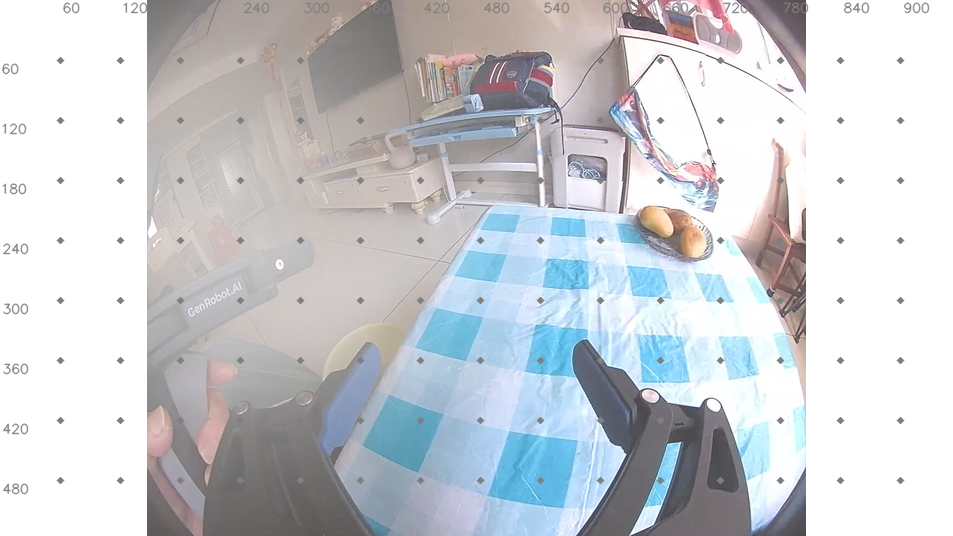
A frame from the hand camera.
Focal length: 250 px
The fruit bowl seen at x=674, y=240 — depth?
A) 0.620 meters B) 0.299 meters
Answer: B) 0.299 meters
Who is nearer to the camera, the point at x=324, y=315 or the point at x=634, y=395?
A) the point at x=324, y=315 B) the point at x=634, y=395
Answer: B) the point at x=634, y=395
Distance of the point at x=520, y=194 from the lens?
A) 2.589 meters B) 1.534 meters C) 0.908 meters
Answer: B) 1.534 meters
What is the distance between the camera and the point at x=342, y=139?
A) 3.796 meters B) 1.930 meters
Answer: B) 1.930 meters
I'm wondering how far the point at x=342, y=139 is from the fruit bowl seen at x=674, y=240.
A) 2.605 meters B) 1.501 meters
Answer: A) 2.605 meters
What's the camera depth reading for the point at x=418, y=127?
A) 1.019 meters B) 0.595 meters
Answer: A) 1.019 meters
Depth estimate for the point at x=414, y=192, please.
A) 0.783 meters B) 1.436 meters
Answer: B) 1.436 meters
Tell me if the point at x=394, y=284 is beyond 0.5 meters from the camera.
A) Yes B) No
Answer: A) Yes
